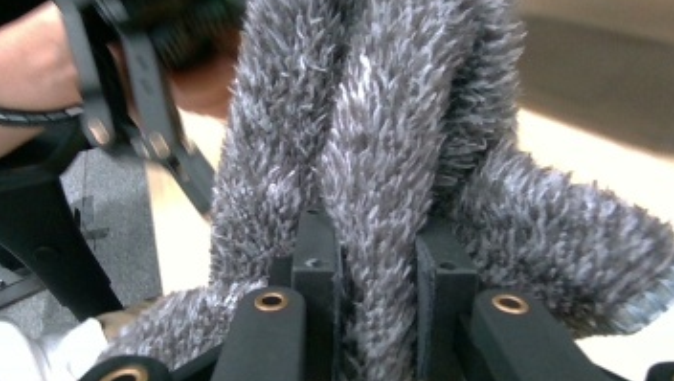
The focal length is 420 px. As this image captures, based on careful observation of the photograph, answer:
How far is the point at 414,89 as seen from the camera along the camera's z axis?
0.077 m

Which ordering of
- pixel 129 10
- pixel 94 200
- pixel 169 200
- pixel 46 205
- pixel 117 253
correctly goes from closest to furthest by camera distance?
pixel 129 10
pixel 169 200
pixel 46 205
pixel 117 253
pixel 94 200

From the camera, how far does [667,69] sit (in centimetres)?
31.1

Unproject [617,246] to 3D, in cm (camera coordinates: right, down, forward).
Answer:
(5.5, 1.1, 8.2)

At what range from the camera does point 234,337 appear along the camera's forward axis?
0.060m

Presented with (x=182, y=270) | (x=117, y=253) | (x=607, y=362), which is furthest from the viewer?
(x=117, y=253)

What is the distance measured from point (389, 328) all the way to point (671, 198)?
0.797 feet

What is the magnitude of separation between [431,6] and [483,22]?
12 mm

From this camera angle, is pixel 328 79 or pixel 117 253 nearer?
pixel 328 79

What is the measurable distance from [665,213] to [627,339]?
84mm

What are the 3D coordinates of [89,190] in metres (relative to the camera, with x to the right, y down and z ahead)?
(-0.897, 0.000, 1.475)

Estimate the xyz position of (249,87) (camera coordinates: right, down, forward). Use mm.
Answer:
(-17, -20, 83)

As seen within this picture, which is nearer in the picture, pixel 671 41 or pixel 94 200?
pixel 671 41

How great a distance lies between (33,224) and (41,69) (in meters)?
0.216

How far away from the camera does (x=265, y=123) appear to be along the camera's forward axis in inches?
3.33

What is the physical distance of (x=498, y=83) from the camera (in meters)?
0.086

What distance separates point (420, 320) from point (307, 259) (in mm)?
25

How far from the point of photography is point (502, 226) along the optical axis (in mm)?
90

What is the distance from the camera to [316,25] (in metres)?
0.079

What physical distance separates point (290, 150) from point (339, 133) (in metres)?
0.012

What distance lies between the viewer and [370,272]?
0.264 ft

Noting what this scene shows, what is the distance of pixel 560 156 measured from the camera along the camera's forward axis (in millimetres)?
278

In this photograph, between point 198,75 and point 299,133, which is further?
point 198,75
